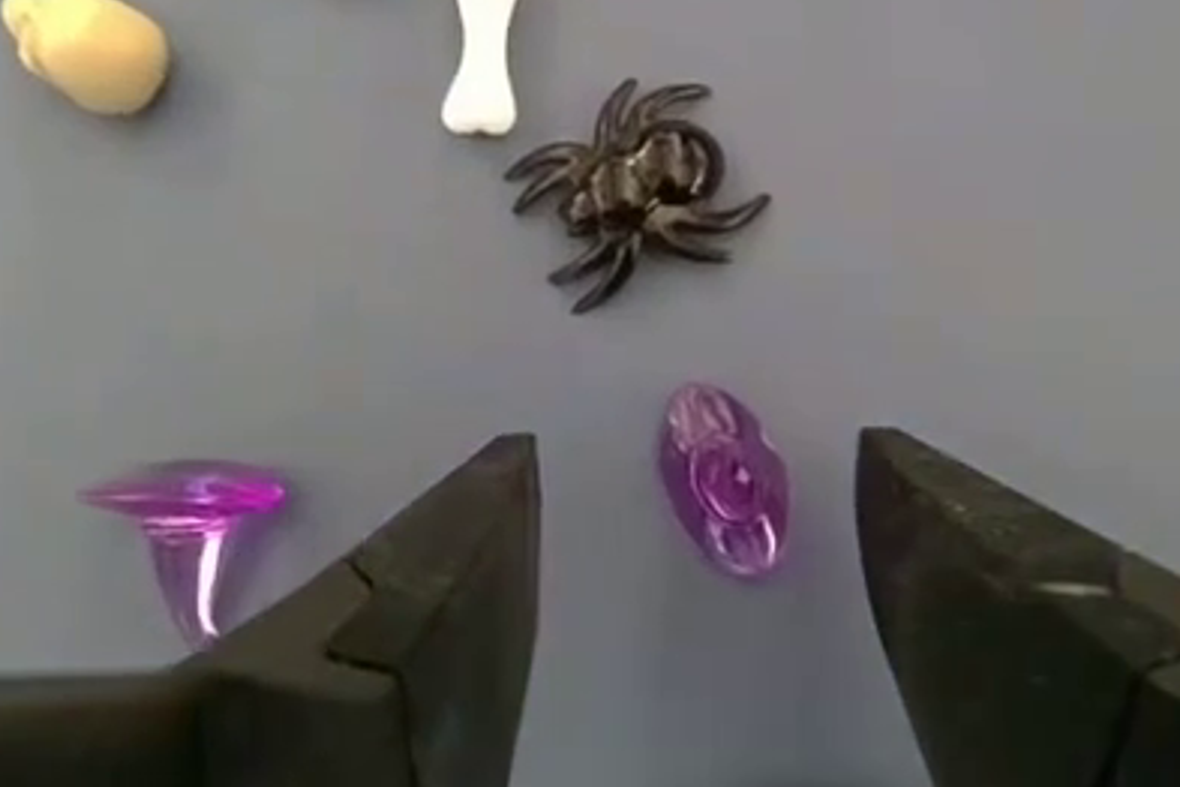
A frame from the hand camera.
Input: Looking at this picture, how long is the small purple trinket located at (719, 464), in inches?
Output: 1 inch
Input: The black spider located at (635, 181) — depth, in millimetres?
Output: 127 millimetres
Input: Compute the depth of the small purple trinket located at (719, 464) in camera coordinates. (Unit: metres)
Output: 0.12 metres
